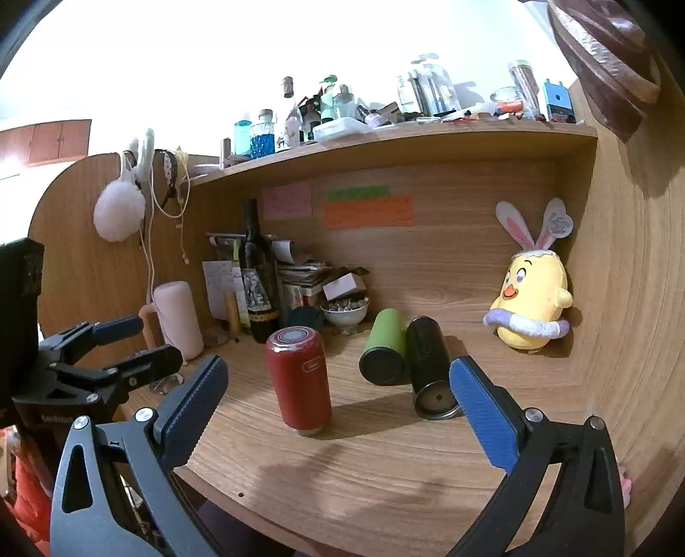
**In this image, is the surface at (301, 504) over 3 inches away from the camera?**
yes

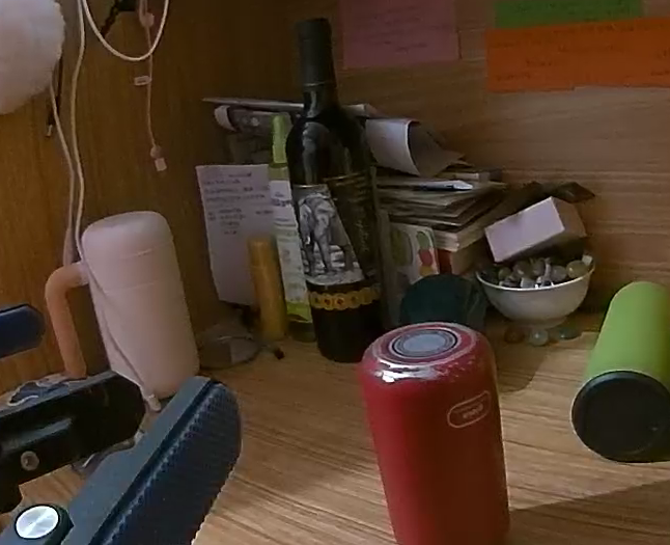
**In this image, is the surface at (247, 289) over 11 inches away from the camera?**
yes

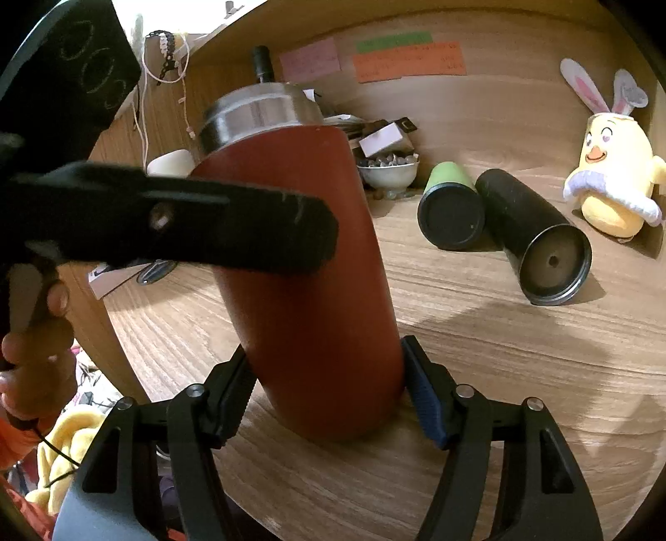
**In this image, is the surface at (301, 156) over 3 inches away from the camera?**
no

